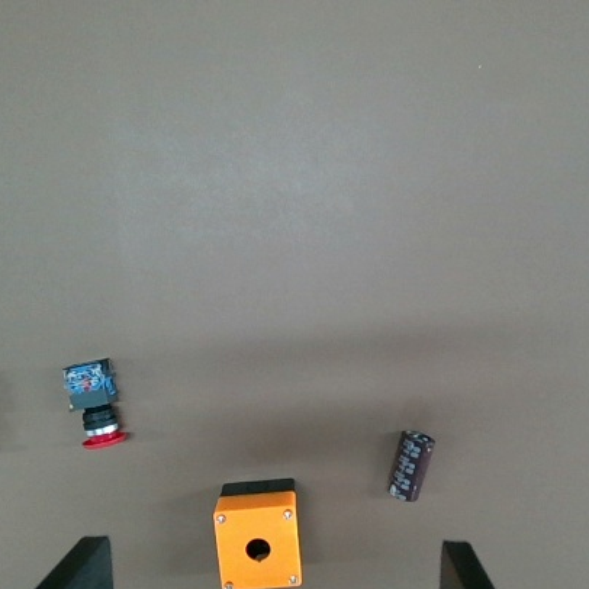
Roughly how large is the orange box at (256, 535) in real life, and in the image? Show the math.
Real span ≈ 9.7 cm
Opposite edges: (252, 481), (261, 588)
Span in the image = √((261 - 252)² + (588 - 481)²) = 107 px
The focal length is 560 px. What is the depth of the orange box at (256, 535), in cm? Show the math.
Distance = focal length · real span / span in the image = 560 · 9.7 / 107 = 50.8 cm
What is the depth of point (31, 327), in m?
0.515
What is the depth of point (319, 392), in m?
0.539
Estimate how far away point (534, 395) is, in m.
0.549
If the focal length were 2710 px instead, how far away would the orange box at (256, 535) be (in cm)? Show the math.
Distance = focal length · real span / span in the image = 2710 · 9.7 / 107 = 245.7 cm
